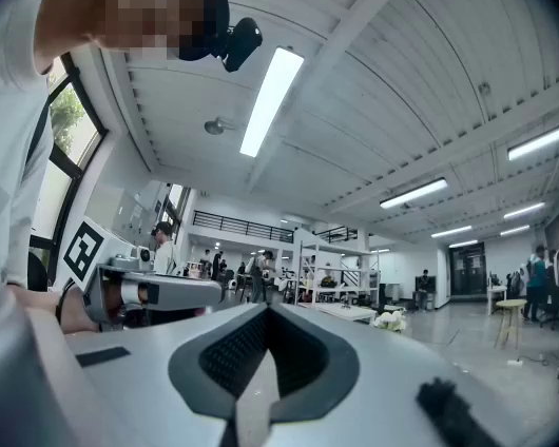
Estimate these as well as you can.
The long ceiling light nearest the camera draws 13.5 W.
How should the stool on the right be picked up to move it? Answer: Grip it firmly by the seat or legs and keep it upright so it doesn't tip over.
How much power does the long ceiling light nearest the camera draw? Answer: The ceiling light nearest the camera draws 13.5 W.
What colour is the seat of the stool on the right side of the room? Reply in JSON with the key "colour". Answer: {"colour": "tan"}
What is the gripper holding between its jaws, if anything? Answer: Nothing
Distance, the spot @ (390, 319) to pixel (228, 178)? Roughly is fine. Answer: Close to 3.2 meters.
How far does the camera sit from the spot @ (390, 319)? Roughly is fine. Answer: The depth is 0.7 meters.
